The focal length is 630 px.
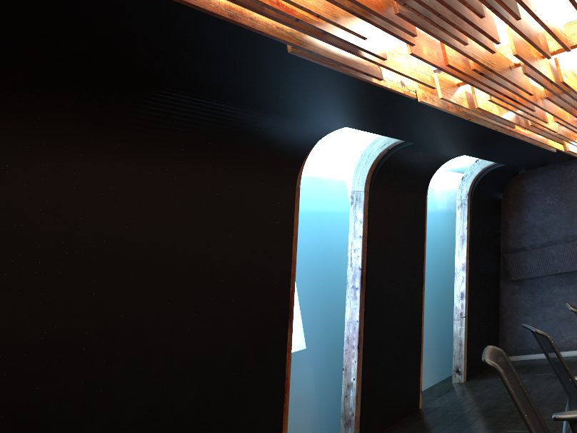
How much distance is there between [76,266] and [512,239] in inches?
341

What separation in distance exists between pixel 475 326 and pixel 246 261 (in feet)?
19.3

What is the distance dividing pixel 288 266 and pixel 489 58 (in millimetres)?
2688

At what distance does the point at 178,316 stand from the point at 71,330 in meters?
0.92

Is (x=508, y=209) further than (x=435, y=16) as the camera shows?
Yes

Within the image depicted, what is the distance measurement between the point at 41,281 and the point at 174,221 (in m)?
1.10

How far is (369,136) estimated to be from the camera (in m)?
8.47

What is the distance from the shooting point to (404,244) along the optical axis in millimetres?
7885

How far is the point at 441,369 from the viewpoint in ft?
34.1

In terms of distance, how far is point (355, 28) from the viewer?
3.19 meters

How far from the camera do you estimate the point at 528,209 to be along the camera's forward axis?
10792mm

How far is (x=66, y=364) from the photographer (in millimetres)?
4055

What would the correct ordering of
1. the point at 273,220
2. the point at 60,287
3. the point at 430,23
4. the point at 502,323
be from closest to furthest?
1. the point at 430,23
2. the point at 60,287
3. the point at 273,220
4. the point at 502,323

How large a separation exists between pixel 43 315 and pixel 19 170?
2.90 feet

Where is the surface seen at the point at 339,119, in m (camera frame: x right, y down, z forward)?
(0.44, -0.83, 5.31)

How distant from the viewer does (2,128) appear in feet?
11.5

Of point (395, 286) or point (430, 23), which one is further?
point (395, 286)

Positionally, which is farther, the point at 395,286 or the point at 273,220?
the point at 395,286

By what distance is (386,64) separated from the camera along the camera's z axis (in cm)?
377

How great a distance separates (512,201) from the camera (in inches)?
431

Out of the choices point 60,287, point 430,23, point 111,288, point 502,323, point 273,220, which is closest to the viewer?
point 430,23

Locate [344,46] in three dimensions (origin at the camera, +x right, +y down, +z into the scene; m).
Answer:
(0.31, -0.93, 3.35)

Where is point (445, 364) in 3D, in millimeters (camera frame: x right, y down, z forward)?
(2546, 2370, 10543)
